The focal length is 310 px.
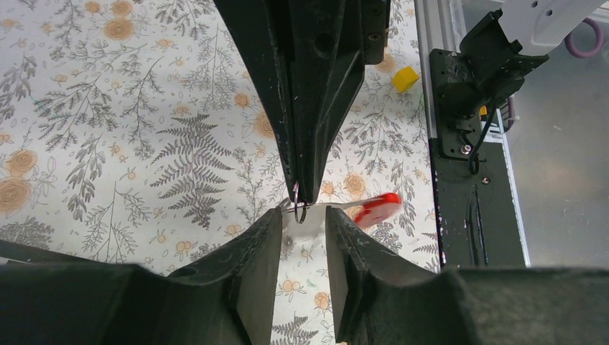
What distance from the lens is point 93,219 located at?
1.153ft

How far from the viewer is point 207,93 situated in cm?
43.1

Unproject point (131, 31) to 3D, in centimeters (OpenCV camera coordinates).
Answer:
(-25.5, -20.9, 44.5)

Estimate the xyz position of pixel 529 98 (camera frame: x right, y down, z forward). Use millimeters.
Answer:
(384, -132, 524)

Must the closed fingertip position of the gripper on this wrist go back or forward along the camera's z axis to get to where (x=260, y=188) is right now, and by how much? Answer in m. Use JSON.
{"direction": "forward", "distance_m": 0.246}

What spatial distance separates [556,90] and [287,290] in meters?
0.575

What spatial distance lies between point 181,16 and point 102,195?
0.960ft

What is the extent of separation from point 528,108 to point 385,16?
513 mm

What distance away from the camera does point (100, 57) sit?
1.388 ft

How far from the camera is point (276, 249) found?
13.4 cm

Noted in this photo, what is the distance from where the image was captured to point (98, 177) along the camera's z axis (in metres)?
0.368

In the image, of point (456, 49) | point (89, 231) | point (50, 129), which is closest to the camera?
point (89, 231)

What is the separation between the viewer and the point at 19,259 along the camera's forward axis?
309 mm

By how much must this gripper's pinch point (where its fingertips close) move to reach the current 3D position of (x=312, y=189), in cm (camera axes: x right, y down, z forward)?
(0.5, -1.2, 0.1)

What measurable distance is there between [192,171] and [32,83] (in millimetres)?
240

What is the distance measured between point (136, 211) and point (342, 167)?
0.861 ft

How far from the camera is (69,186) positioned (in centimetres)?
36.0

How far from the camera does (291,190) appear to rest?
0.152 m

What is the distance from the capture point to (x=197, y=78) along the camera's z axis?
1.430 feet

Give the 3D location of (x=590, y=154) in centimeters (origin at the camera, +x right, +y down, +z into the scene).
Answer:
(46.8, -3.6, 50.2)

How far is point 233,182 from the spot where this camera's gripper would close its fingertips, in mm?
260

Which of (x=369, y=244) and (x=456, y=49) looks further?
(x=456, y=49)

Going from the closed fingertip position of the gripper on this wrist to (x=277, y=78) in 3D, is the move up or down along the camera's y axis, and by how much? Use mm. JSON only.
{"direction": "up", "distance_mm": 57}

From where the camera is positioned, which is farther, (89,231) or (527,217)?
(527,217)

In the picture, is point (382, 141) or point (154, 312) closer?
point (154, 312)

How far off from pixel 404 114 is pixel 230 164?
270mm

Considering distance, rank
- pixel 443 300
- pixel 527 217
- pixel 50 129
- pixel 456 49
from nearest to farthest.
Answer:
pixel 443 300
pixel 50 129
pixel 527 217
pixel 456 49
